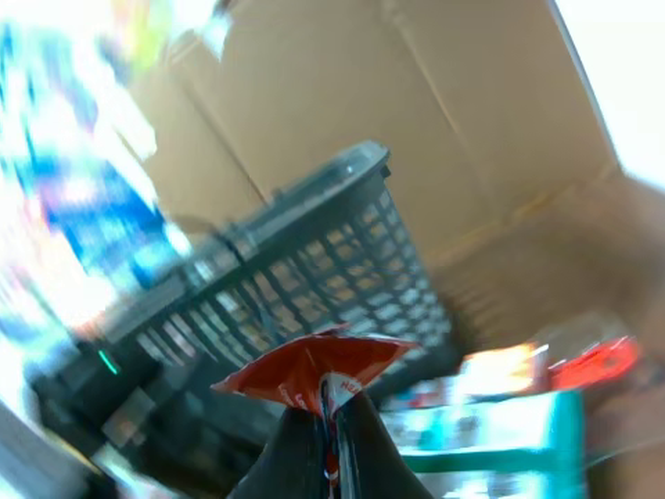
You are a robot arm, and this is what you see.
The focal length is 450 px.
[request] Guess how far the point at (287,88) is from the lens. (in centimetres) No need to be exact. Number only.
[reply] 83
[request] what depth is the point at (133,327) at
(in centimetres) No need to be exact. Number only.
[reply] 49
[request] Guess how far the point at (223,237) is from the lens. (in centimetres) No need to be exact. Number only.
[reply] 73
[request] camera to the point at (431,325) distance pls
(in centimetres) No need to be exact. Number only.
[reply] 55
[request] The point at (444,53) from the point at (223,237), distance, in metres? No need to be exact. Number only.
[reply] 0.49
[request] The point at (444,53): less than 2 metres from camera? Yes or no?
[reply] Yes
